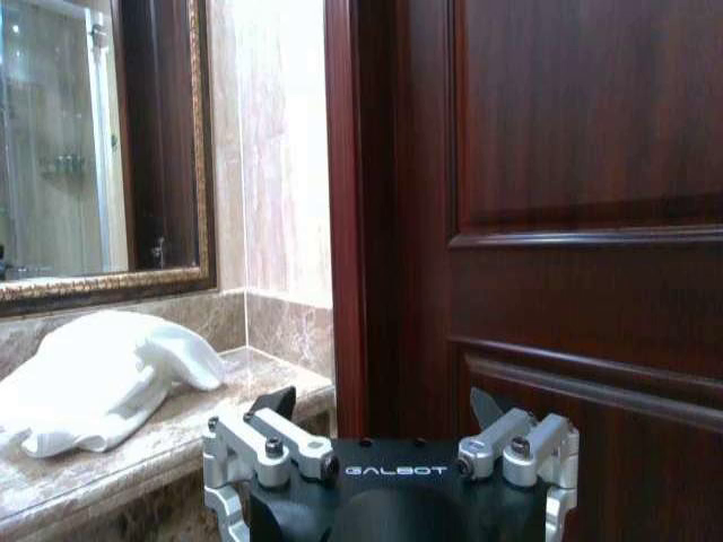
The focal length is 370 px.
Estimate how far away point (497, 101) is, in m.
0.593
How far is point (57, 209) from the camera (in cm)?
205.6
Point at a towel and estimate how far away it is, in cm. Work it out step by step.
Position in the image: (102, 379)
Opposite edges: (70, 322), (133, 432)
Apparent span = √((133 − 70)² + (432 − 322)²) = 127 px
Physical span ≈ 21.3 cm
Depth = focal length × physical span / apparent span = 370 × 21.3 / 127 = 62.1 cm
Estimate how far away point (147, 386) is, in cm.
61.1
